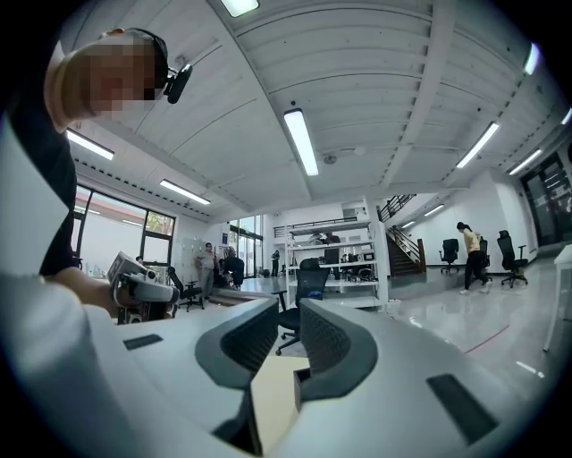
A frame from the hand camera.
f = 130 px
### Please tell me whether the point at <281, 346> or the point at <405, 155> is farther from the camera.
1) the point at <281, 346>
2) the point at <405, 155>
2

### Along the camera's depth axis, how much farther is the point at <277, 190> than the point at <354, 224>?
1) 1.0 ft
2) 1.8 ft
2

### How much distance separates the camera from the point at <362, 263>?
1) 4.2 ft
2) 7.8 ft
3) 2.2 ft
2

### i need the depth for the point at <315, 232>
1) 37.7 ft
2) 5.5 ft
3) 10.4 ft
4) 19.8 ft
3

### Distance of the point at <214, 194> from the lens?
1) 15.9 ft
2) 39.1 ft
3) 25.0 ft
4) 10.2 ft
4

